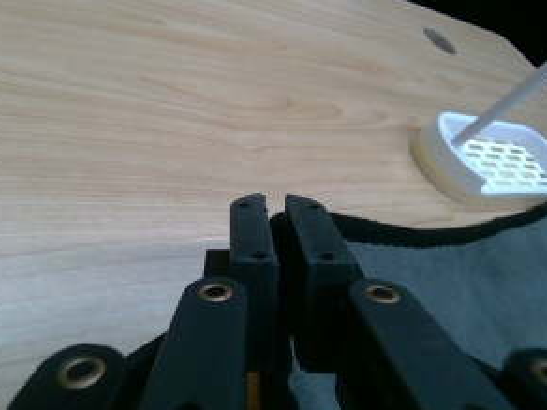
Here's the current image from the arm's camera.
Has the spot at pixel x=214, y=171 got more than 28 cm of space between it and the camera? Nope.
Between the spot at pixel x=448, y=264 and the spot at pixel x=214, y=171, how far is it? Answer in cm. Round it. 15 cm.
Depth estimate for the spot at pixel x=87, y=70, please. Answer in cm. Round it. 20 cm.
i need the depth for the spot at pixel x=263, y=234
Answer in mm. 86 mm.
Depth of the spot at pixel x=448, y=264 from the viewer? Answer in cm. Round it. 25 cm.
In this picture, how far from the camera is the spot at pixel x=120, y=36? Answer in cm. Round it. 22 cm.
